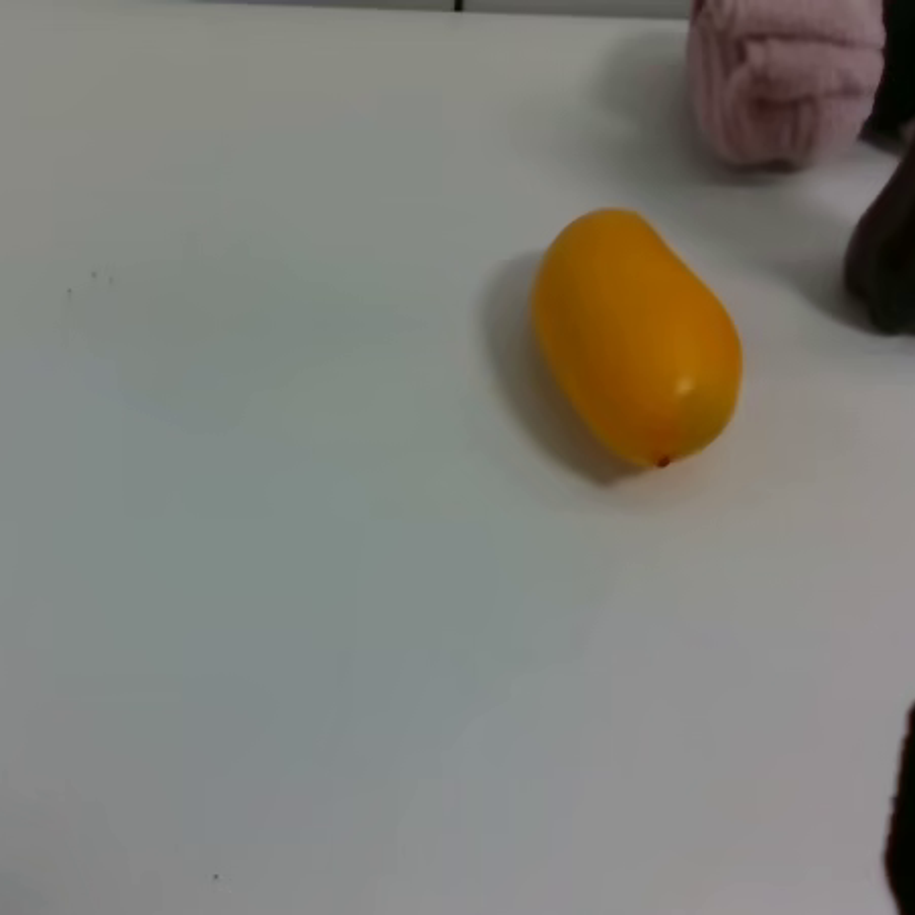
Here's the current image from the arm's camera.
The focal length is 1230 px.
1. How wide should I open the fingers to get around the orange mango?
I'd put it at 6.3cm.
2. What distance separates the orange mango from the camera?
43.6cm.
